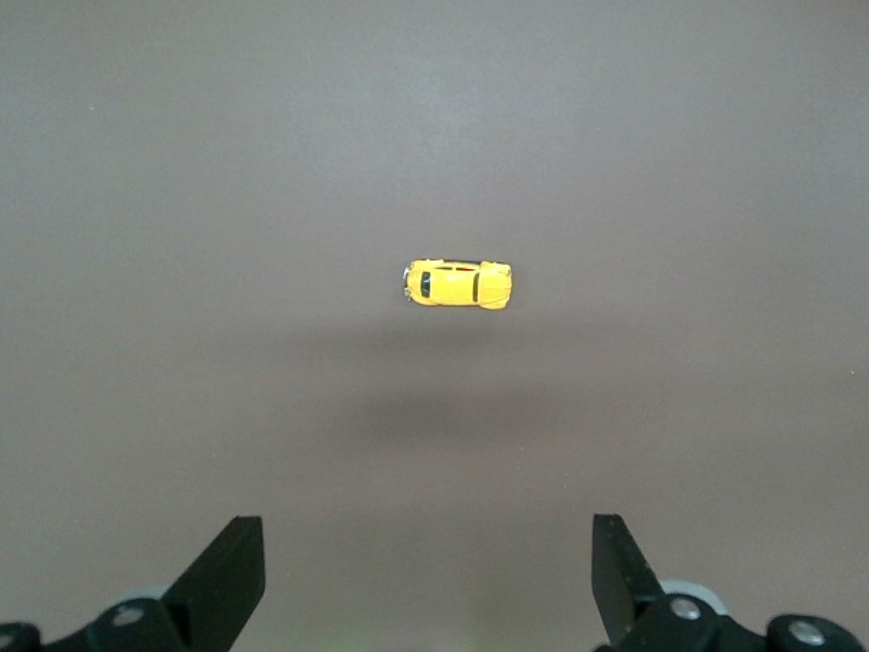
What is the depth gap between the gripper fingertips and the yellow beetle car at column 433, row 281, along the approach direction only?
397 millimeters

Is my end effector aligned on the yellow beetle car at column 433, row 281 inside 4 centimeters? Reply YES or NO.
NO

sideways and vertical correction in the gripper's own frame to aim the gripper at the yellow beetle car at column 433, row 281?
21 millimeters left, then 59 millimeters up

